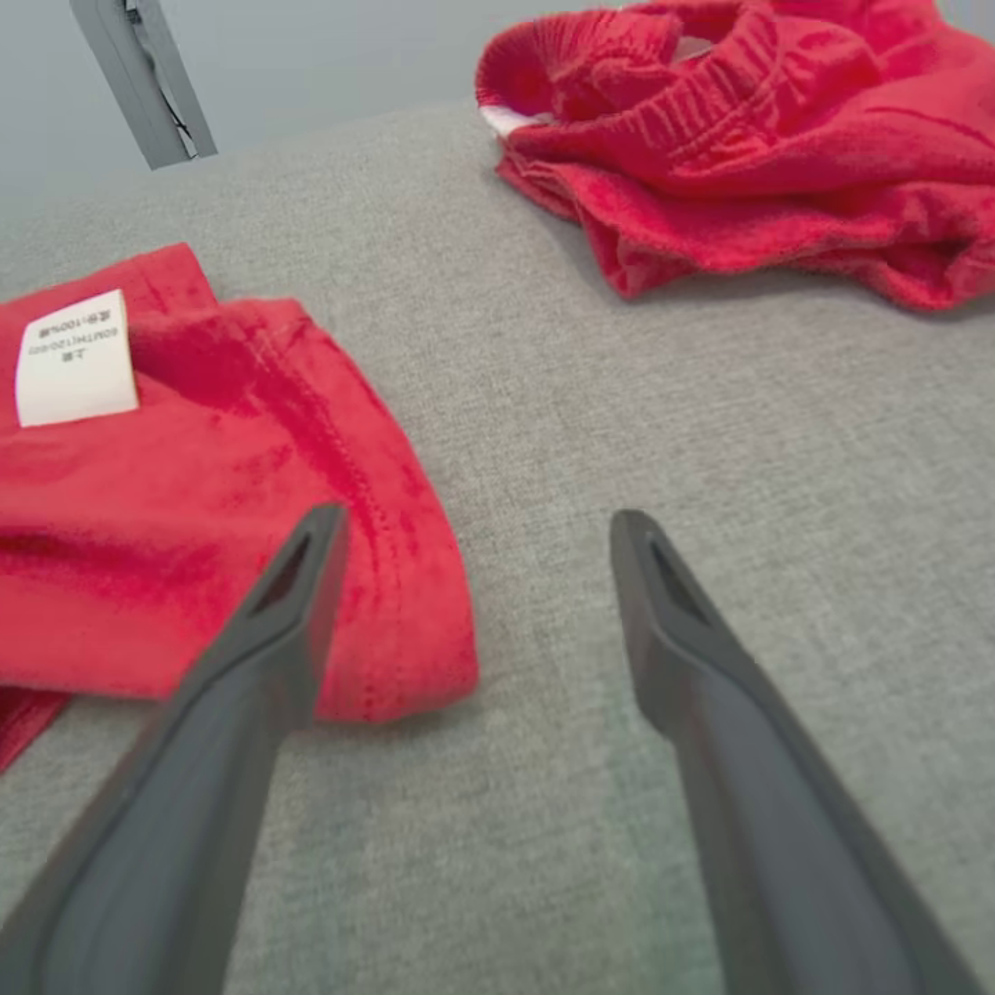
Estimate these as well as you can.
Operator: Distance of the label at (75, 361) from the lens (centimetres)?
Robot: Approximately 15.3 cm.
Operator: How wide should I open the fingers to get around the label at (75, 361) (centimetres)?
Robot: Approximately 2.7 cm.
